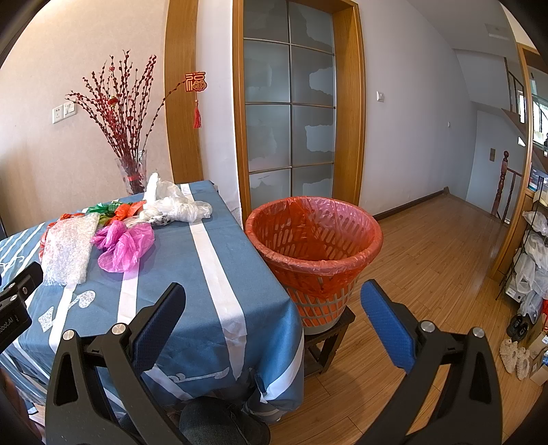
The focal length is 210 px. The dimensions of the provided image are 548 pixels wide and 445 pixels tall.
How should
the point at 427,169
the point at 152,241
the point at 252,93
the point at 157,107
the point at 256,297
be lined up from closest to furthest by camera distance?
the point at 256,297
the point at 152,241
the point at 157,107
the point at 252,93
the point at 427,169

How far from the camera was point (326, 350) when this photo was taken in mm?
664

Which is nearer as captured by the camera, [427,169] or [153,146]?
[153,146]

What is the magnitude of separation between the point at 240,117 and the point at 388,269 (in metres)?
1.392

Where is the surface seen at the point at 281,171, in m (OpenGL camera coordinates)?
(0.056, 0.403, -1.624)

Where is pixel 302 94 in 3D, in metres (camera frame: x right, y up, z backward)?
(0.222, 0.996, -1.413)

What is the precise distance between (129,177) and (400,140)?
7.210ft

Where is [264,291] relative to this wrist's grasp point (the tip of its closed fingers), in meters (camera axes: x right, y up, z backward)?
(-0.013, -0.048, -0.124)

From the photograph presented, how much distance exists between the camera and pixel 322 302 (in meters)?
0.373

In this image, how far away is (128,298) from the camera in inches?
8.79

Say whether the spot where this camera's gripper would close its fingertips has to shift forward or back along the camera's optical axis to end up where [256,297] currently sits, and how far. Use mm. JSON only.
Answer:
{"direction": "forward", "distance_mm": 114}

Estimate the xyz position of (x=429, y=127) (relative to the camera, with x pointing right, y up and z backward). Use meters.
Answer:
(1.939, 1.189, -1.906)

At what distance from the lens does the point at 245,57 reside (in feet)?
3.636

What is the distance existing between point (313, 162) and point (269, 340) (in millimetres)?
1648

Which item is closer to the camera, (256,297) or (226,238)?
(256,297)

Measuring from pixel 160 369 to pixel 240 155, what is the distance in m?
1.071

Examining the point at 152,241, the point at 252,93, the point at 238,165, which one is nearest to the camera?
the point at 152,241

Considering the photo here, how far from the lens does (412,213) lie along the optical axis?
7.030 feet

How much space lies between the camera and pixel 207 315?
0.215 meters

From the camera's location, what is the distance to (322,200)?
53.4 cm

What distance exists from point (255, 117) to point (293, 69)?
0.507 m

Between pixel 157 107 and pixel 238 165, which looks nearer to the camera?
pixel 157 107

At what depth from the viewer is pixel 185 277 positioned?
272mm

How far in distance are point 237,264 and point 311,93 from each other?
161.4 centimetres

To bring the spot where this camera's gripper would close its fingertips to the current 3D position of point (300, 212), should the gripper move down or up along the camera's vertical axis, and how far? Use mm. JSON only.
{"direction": "up", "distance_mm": 64}

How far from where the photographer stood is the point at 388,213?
2.056 meters

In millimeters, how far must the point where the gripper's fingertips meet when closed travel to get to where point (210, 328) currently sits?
133
